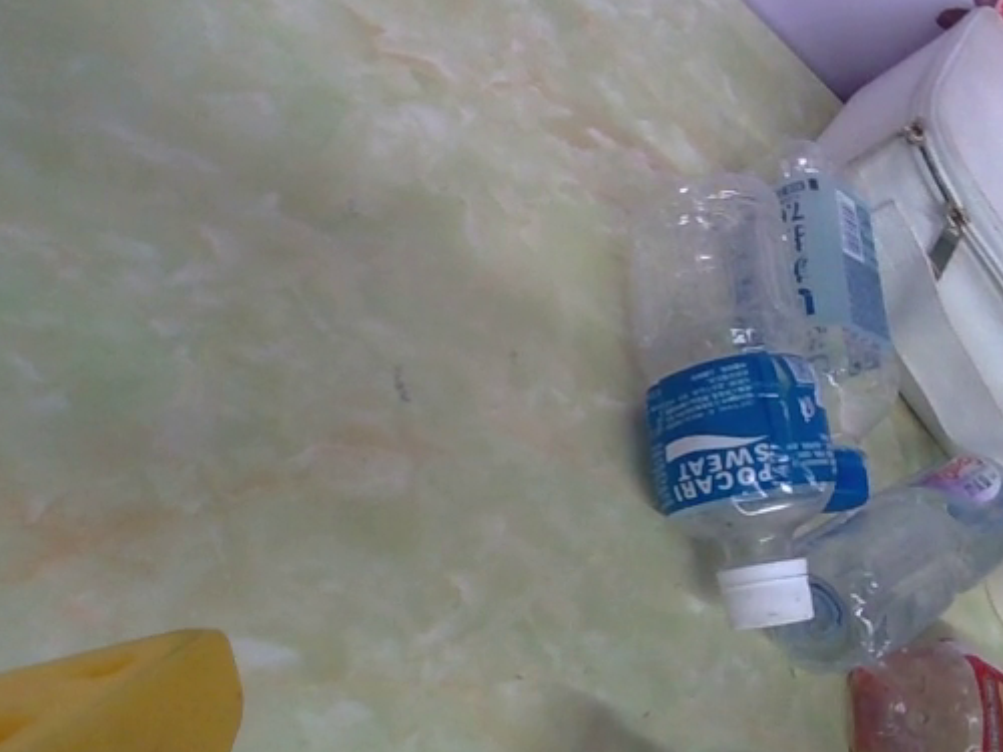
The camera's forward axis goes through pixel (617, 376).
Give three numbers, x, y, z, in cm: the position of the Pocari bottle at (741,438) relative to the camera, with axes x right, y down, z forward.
(4.0, 2.0, 25.9)
